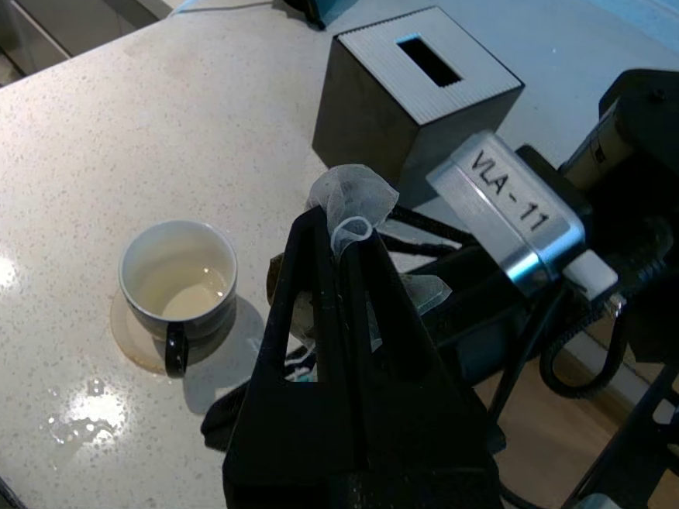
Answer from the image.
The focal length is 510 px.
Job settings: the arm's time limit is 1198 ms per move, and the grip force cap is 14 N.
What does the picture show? A black robot gripper holds a translucent, crumpled material above a speckled counter with a cup on a coaster and a boxy tissue holder.
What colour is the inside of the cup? White
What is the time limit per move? The time limit is 1198 ms per move.
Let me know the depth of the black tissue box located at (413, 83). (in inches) 17.6 inches
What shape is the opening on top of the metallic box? The opening is rectangular.
